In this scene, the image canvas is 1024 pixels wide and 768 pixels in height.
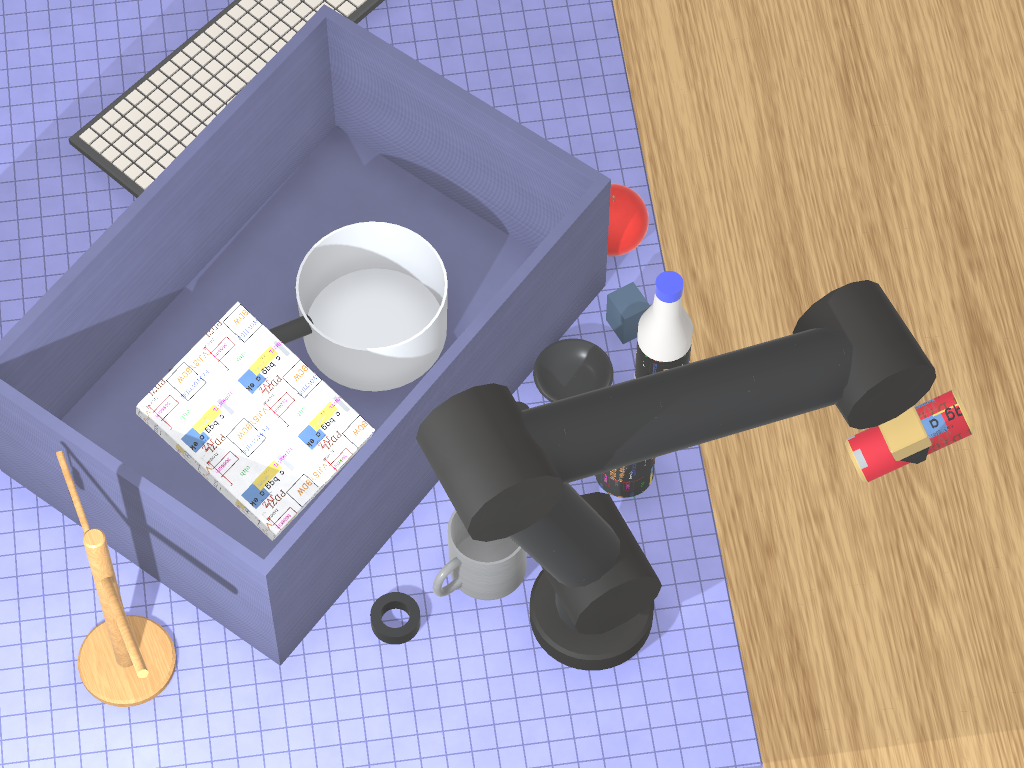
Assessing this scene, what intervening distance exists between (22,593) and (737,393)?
0.86 metres

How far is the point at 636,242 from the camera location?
11.156 ft

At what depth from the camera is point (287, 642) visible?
315.7cm

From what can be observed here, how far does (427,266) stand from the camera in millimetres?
3370

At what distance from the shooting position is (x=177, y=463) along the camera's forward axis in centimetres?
329.9

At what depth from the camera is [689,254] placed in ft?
14.40

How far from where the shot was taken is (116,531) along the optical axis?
3194 mm

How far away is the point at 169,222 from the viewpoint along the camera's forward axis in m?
3.29

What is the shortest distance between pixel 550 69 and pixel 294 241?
0.39 meters

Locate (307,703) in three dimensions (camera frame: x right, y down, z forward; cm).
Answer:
(-21.9, 34.1, 315.7)

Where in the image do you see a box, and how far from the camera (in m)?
(254,420), 3.158 m

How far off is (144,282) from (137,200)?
0.435 ft

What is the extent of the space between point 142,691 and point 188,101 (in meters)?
0.77

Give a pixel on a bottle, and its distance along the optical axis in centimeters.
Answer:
(664,329), 319.6 centimeters

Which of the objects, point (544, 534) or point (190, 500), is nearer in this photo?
point (544, 534)

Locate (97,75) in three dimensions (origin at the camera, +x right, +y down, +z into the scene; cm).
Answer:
(-50.1, -37.3, 356.8)

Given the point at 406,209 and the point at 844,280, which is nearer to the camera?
the point at 406,209

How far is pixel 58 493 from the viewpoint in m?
3.23

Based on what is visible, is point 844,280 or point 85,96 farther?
point 844,280
